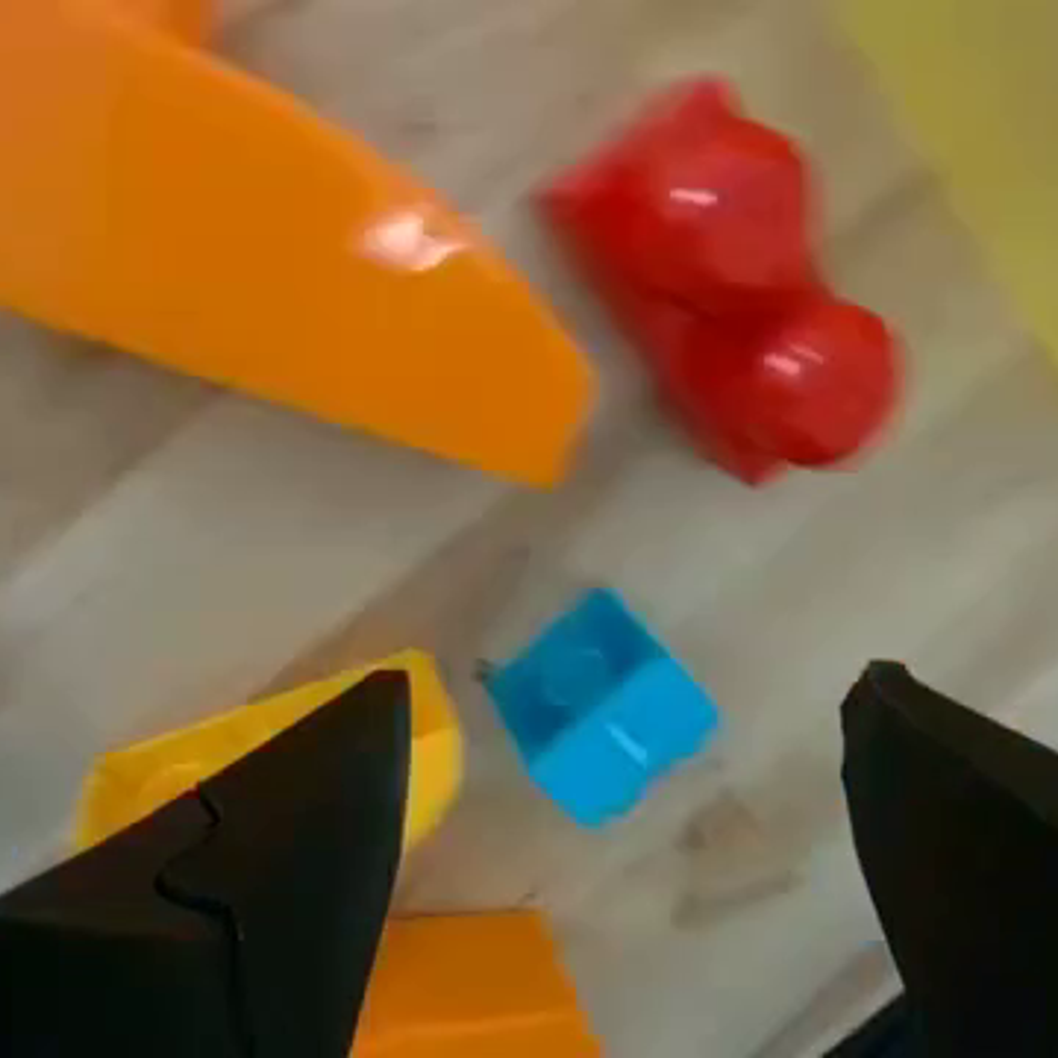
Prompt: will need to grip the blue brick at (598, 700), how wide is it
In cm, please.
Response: My estimate is 3.3 cm.

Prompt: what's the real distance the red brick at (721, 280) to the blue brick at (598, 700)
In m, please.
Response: ~0.072 m

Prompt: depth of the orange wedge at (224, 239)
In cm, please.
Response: Roughly 12.2 cm.

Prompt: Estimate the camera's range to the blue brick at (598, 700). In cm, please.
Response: I'd say 16.4 cm.

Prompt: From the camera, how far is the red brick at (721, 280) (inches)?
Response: 5.4 in or so.

